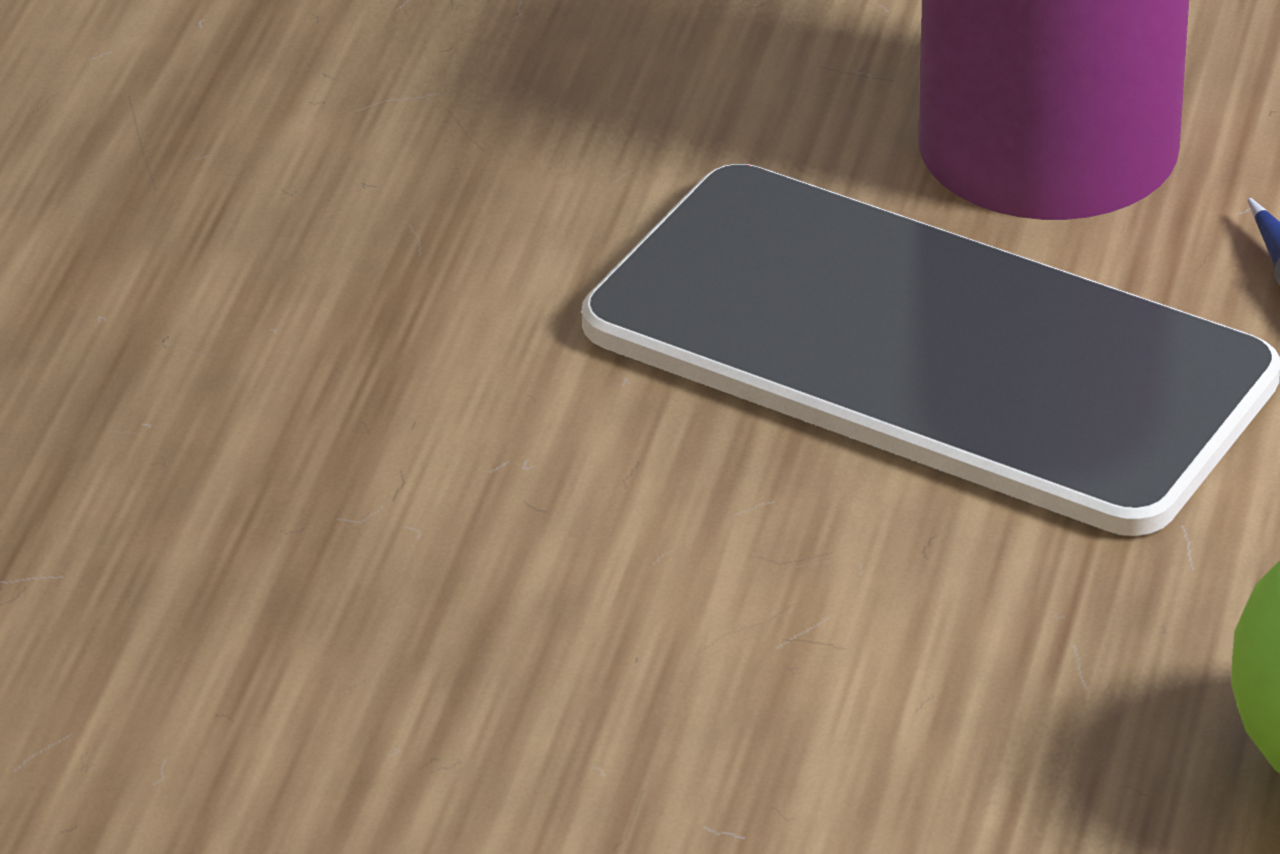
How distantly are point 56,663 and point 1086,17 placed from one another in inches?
11.48

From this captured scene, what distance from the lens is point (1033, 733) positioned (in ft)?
3.635

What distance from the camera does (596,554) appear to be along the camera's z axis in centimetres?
115.6

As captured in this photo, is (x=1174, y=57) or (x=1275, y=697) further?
(x=1174, y=57)

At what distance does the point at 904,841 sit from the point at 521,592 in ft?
0.382

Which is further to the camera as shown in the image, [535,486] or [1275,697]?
[535,486]

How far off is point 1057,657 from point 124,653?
20.7cm

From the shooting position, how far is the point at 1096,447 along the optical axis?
46.08 inches

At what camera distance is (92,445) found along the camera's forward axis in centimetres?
118.9

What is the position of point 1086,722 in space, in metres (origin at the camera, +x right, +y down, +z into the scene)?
(0.097, 0.064, 1.110)

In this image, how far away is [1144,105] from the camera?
4.064ft

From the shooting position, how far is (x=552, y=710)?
1116 mm

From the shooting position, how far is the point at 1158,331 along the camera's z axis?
120.3cm

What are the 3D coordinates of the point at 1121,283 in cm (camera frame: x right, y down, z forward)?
(11.6, -3.5, 123.1)

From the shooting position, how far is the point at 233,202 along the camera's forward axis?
49.68 inches

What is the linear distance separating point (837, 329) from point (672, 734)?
0.452 feet

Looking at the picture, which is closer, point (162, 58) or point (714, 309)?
point (714, 309)
